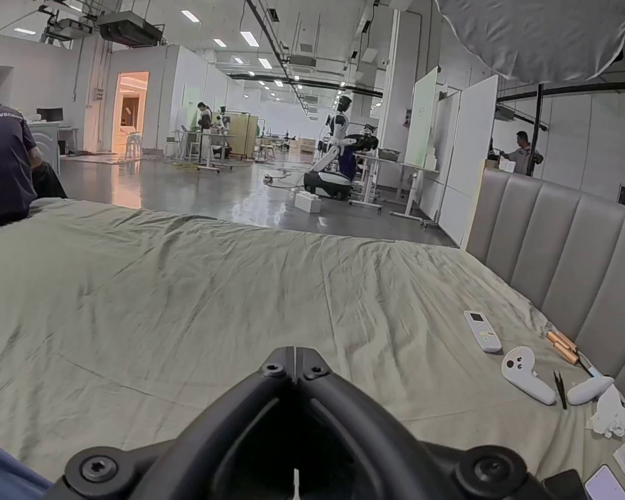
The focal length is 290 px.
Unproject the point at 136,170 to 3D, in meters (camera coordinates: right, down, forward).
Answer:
(-3.222, -1.422, 4.456)

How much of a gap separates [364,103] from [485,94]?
14.727 ft

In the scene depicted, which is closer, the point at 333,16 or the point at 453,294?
the point at 453,294

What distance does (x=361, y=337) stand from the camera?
509mm

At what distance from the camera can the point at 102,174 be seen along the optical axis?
12.828 ft

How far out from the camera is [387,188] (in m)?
5.200

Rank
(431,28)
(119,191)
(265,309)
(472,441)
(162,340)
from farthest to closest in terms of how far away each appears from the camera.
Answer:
1. (431,28)
2. (119,191)
3. (265,309)
4. (162,340)
5. (472,441)

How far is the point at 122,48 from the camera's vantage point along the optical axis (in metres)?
4.973

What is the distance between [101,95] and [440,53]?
8.219m

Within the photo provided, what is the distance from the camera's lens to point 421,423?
334 millimetres

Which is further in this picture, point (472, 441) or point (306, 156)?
point (306, 156)

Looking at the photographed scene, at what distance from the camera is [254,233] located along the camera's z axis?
93.5 cm

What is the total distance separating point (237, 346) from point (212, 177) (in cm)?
467.0

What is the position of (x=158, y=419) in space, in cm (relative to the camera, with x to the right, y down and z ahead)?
(-18.0, 20.9, 27.4)

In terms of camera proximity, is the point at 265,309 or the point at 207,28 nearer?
the point at 265,309

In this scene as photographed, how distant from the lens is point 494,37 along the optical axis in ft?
2.573

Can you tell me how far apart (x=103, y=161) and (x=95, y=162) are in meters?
0.208

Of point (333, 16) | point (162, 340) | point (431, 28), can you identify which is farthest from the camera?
point (333, 16)

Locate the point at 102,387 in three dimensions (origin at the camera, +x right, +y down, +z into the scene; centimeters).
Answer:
(-27.2, 18.9, 28.3)

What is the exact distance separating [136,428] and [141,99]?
776.5 centimetres

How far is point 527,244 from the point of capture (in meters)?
0.708

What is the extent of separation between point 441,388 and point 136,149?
703.5 centimetres

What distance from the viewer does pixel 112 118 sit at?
5.436 m
